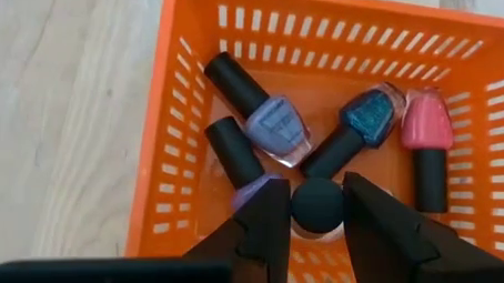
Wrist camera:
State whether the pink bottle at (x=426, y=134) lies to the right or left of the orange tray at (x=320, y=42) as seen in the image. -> Right
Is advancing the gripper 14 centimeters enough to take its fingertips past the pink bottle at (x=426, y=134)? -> Yes
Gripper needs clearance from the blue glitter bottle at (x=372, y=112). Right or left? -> Left
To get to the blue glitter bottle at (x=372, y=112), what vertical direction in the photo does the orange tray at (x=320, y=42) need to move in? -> Down
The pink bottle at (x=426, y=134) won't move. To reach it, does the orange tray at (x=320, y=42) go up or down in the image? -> Down
